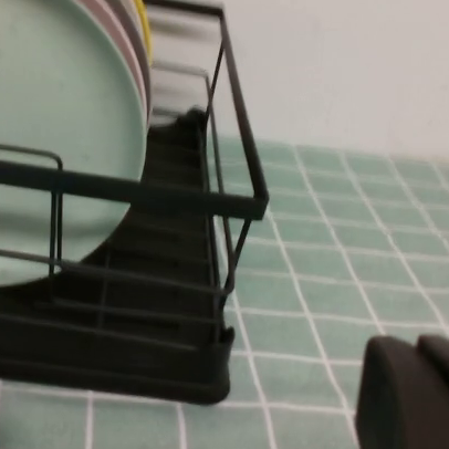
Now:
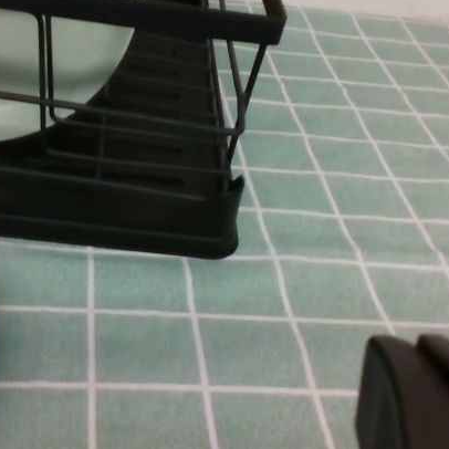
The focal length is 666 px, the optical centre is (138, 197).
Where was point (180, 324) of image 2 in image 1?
out of view
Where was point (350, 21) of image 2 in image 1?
[339, 159]
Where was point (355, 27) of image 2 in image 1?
[344, 165]
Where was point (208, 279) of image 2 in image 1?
[200, 426]
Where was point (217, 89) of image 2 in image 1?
[212, 234]
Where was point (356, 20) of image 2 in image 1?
[345, 158]
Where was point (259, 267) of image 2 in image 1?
[249, 414]
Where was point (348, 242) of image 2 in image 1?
[334, 389]
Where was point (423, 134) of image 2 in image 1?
[406, 276]
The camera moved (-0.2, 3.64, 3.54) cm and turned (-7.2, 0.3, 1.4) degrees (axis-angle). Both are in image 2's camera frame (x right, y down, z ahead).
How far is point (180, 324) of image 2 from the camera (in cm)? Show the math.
Same point in image 1: out of view, so can't triangulate
Estimated depth ≈ 32.9 cm
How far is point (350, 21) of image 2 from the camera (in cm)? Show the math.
Same point in image 1: (339, 159)
Lens distortion: small
With the camera's turn undone = (339, 159) rotated by (7.2, -0.3, -1.4) degrees = (336, 69)
Disparity in y = 69 - 21 = 48 px
Pixels from centre = 69 - 197 = -128 px
Depth = (focal length * move down - pixels from centre * move ahead) / disparity = (666 * 3.64 - (-128) * 3.54) / 48 = (2424.24 - (-453.12)) / 48 = 2877.36 / 48 = 59.9 cm
